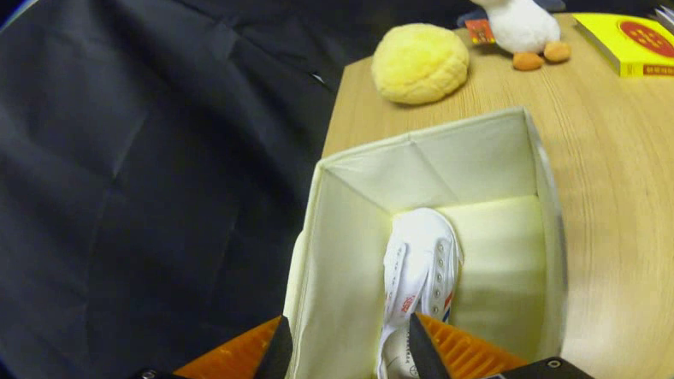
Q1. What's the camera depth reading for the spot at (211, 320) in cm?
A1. 70.5 cm

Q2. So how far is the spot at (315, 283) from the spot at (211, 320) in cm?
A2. 68.9 cm

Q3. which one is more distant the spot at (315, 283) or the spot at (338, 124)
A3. the spot at (338, 124)

